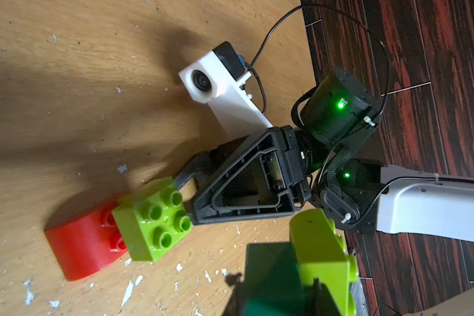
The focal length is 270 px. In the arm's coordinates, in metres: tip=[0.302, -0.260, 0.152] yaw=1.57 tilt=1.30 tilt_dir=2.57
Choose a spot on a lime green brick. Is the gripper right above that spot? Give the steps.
Lime green brick: pixel (153, 221)
Spot straight below the gripper: (58, 295)
Error right in the picture: about 0.007 m
Error up in the picture: about 0.034 m
Picture right, in the arm's axes = (cos(yaw), sin(yaw)) = (cos(1.57), sin(1.57)) = (0.001, 1.000)
Picture up, in the arm's axes = (-sin(yaw), cos(yaw)) = (-1.000, 0.001)
Move = error right * picture right + error up * picture up = 0.007 * (0.001, 1.000) + 0.034 * (-1.000, 0.001) = (-0.034, 0.007) m
Goal = tip + move = (0.302, -0.260) + (-0.034, 0.007) = (0.268, -0.253) m
Length of the move = sqrt((-0.034)^2 + 0.007^2) = 0.035 m
Lined up (within 0.02 m)? 0.035 >= 0.02, so no
